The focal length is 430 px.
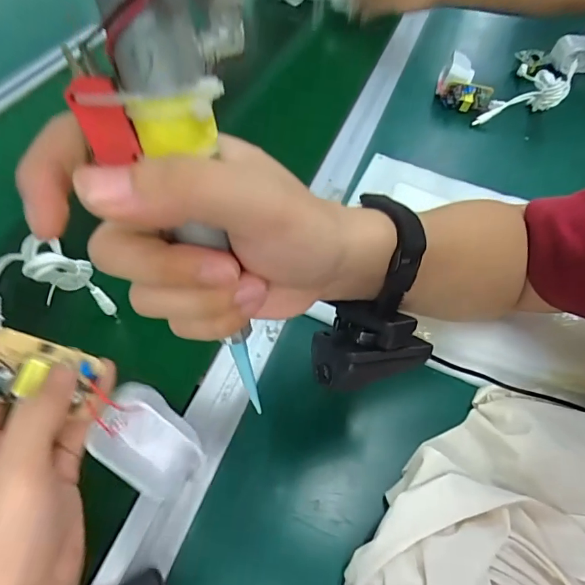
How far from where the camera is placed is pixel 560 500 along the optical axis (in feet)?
0.893

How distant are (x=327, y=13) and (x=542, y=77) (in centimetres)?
39.2

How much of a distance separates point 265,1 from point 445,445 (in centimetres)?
84.9

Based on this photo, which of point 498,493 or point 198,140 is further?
point 498,493

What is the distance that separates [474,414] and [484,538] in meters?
0.099

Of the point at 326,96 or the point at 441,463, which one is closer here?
the point at 441,463

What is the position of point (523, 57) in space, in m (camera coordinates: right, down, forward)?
(0.358, -0.364, 0.669)

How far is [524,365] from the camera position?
0.347 meters

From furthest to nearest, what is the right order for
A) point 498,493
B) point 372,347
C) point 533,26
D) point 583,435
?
point 533,26
point 583,435
point 498,493
point 372,347

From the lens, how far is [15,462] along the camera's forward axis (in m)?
0.190

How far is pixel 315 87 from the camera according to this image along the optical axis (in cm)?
99.0

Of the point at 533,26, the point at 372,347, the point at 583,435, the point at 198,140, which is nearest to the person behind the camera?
the point at 198,140

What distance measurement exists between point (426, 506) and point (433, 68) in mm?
697

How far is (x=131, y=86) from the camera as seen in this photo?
12.6 centimetres

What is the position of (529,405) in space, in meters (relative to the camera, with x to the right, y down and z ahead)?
(0.172, 0.082, 0.313)

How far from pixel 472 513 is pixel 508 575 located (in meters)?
0.034

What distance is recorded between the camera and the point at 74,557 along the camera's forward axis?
0.691ft

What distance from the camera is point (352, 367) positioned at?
0.216 metres

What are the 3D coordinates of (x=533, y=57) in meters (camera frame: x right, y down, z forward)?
(0.374, -0.366, 0.671)

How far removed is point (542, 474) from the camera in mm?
278

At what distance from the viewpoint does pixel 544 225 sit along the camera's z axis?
0.305 m

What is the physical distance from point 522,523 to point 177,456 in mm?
223

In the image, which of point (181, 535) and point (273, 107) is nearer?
point (181, 535)
